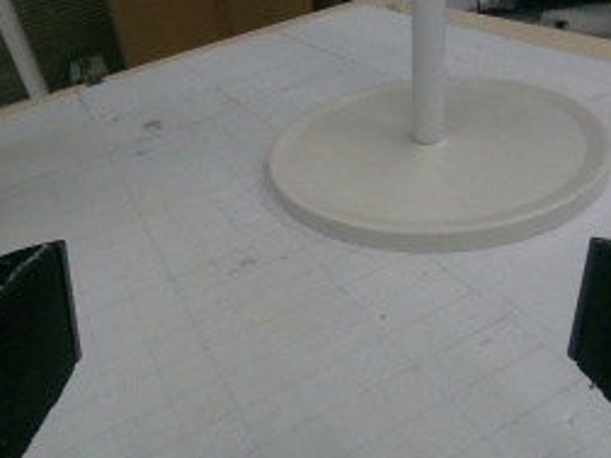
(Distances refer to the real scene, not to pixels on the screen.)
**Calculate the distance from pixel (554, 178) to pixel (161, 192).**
~246 mm.

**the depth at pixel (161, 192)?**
~367 mm.

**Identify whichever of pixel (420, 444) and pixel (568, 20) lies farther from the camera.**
Pixel (568, 20).

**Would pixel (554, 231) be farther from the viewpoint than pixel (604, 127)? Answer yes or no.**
No.

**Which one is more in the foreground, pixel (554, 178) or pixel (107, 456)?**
Pixel (107, 456).

